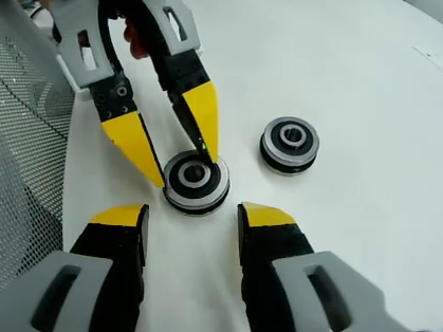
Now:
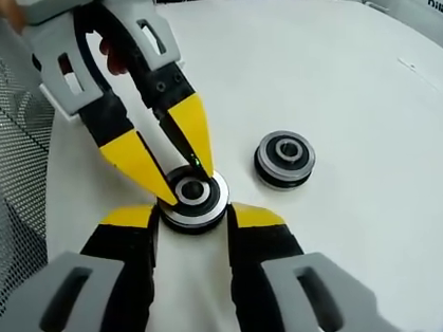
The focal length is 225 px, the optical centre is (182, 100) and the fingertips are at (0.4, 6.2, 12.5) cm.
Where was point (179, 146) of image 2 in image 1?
[188, 129]
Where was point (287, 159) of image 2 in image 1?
[290, 144]
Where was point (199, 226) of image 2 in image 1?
[199, 208]
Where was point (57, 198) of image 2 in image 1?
[75, 184]
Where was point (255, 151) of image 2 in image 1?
[261, 136]
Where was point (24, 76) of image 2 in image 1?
[45, 67]
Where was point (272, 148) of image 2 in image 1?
[276, 133]
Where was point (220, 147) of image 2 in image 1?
[227, 131]
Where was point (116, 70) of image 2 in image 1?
[139, 54]
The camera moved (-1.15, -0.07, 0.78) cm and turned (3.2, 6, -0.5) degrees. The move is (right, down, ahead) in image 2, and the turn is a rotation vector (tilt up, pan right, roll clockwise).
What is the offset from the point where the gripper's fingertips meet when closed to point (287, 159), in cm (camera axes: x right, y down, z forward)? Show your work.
In image 1: (290, 144)
Lens distortion: large, but it mostly cancels out here
Corrected for the turn = (290, 144) rotated by (-3.2, -6, 0.5) degrees = (263, 156)
Parallax in x = 263 − 287 = -24 px
Pixels from centre = 263 − 182 = 81 px
Depth = (focal length × move right − pixels from centre × move ahead) / parallax = (225 × (-1.15) − 81 × 0.78) / (-24) = (-258.75 − 63.18) / (-24) = -321.93 / (-24) = 13.4 cm
Right of the camera ≈ 6.9 cm
Down from the camera ≈ 3.9 cm
From the fingertips = (right, down, depth) − fingertips = (6.9, 3.9, 13.4) − (0.4, 6.2, 12.5) = (6.5, -2.3, 0.9) cm
Between the fingers? no
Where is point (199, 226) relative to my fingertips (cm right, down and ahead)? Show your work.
In image 1: (199, 208)
Lens distortion: large, but it mostly cancels out here
Corrected for the turn = (199, 208) rotated by (-3.2, -6, 0.5) degrees = (175, 224)
Parallax in x = 175 − 199 = -24 px
Pixels from centre = 175 − 182 = -7 px
Depth = (focal length × move right − pixels from centre × move ahead) / parallax = (225 × (-1.15) − (-7) × 0.78) / (-24) = (-258.75 − (-5.46)) / (-24) = -253.29 / (-24) = 10.6 cm
Right of the camera ≈ 0.9 cm
Down from the camera ≈ 6.7 cm
From the fingertips = (right, down, depth) − fingertips = (0.9, 6.7, 10.6) − (0.4, 6.2, 12.5) = (0.5, 0.5, -1.9) cm
Between the fingers? yes
